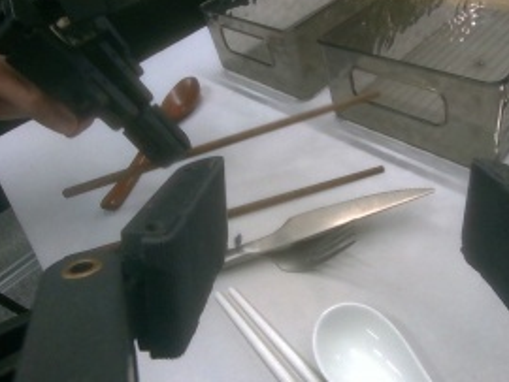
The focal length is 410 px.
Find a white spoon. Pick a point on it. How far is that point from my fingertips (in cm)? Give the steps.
Where the fingertips would meet: pixel (341, 180), depth ≈ 11.2 cm
White spoon: pixel (362, 350), depth ≈ 20.4 cm
Forward = object depth − fingertip depth = 20.4 − 11.2 = 9.2 cm
Right of the fingertips ≈ 1.8 cm
Down from the fingertips ≈ 9.1 cm
Total distance = √(forward² + right² + down²) = √(9.2² + 1.8² + 9.1²) = 13.1 cm
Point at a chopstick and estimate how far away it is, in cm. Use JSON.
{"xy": [285, 366], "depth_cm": 21.9}
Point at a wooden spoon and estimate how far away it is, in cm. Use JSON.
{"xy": [180, 104], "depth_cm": 42.6}
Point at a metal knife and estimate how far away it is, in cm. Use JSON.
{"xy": [325, 219], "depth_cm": 26.6}
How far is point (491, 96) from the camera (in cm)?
24.6
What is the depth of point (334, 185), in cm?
31.2
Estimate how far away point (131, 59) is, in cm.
28.3
